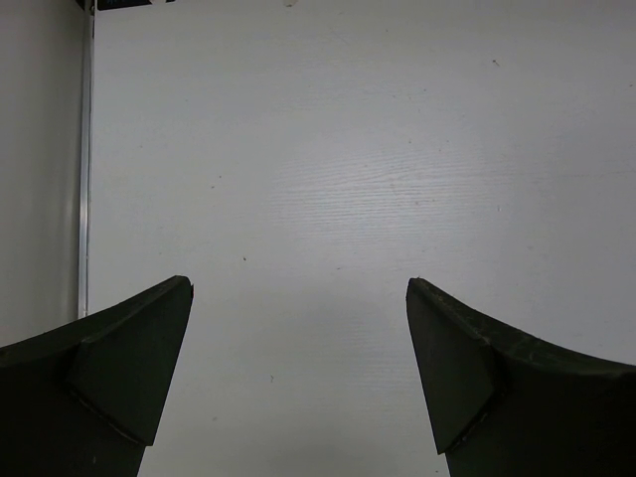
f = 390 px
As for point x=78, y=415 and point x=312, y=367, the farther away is point x=312, y=367.
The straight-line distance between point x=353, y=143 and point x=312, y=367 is 261 mm.
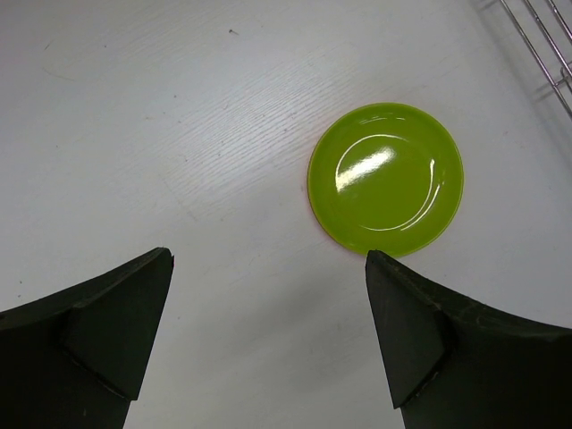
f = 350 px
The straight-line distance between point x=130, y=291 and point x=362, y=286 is 296 mm.
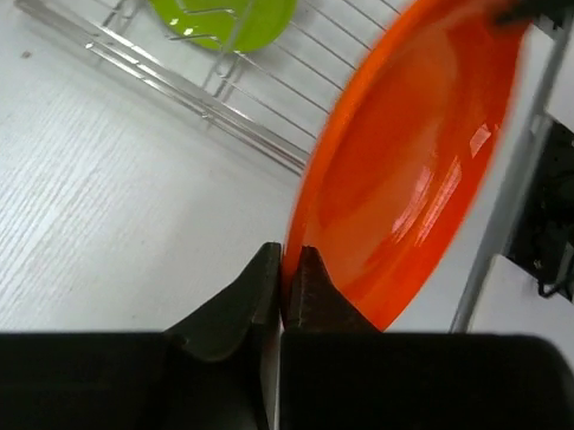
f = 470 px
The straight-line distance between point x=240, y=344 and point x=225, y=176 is 368 mm.
